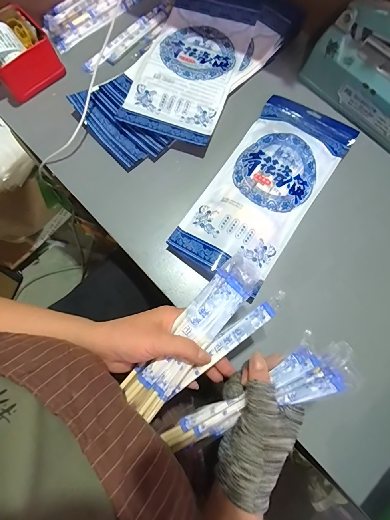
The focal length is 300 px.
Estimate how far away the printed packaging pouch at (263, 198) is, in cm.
43.3
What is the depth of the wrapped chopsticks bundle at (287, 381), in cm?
30.1
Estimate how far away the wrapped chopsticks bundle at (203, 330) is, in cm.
31.9
